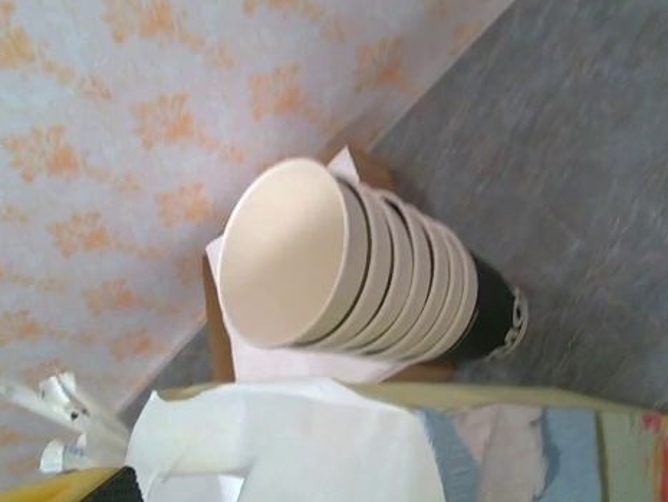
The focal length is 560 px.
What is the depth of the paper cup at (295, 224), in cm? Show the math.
Physical size ≈ 8.6 cm
Endpoints: (287, 343), (301, 158)
Size in the image = √((301 − 287)² + (343 − 158)²) = 186 px
Distance = focal length × physical size / size in the image = 560 × 8.6 / 186 = 25.9 cm
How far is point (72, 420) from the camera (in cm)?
37.5
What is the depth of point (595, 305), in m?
0.377
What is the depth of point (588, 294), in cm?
38.1
